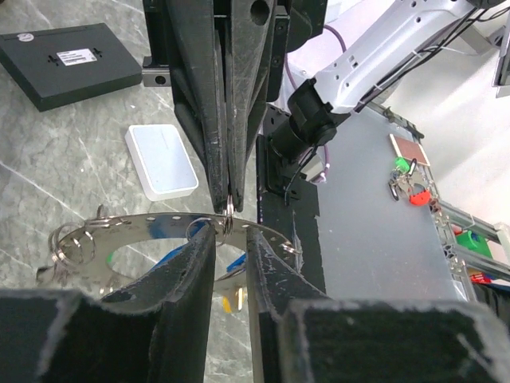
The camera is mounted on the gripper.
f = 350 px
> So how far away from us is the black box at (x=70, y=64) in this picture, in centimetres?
44.3
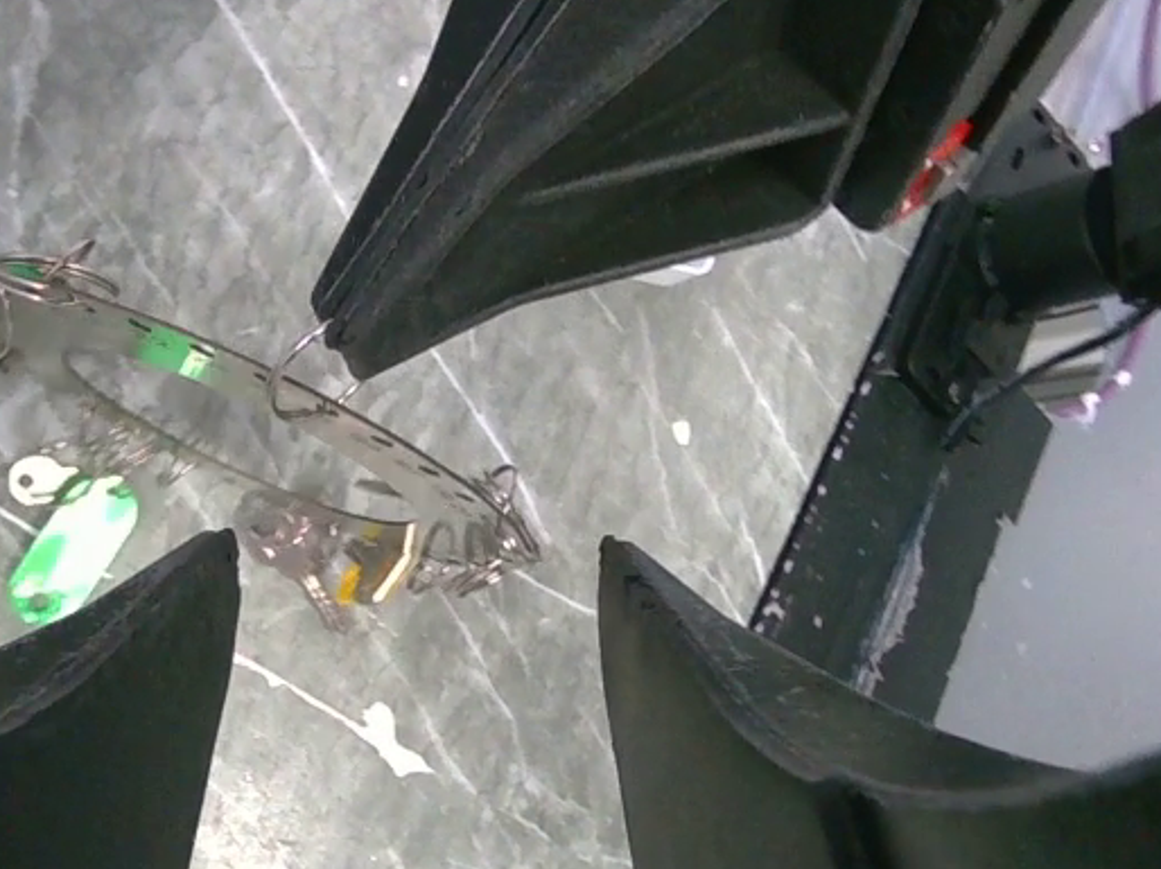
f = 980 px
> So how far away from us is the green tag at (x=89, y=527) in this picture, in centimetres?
30.7
